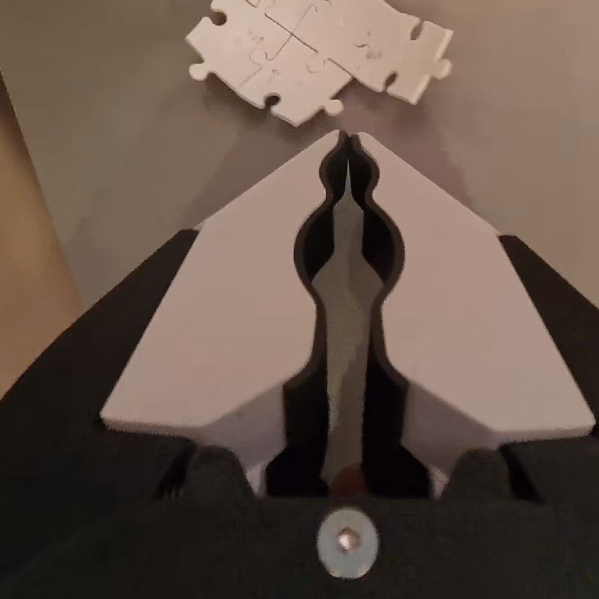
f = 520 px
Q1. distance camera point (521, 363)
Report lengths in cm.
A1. 7.3 centimeters

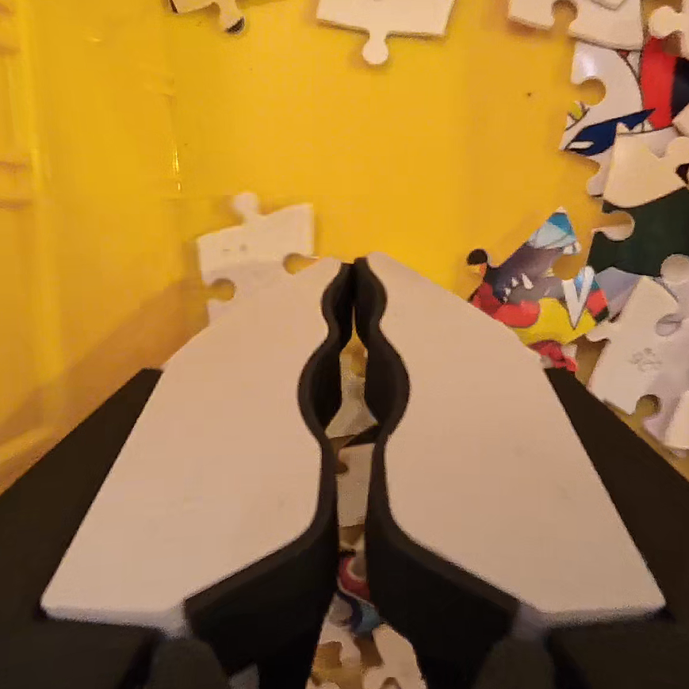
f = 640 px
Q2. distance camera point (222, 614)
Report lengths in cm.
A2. 6.7 centimeters

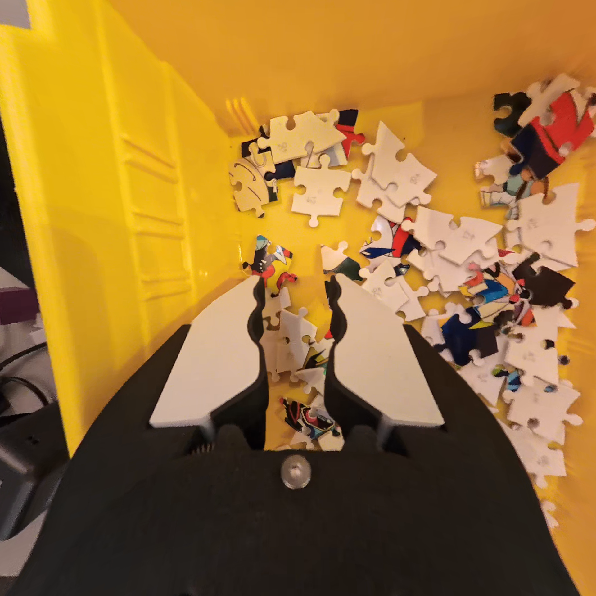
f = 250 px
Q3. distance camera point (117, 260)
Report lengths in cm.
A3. 8.4 centimeters

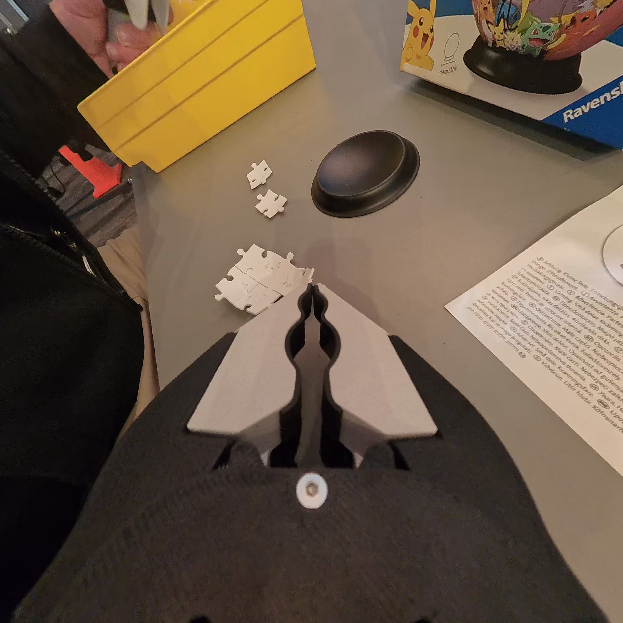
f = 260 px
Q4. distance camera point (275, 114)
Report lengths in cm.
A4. 32.5 centimeters

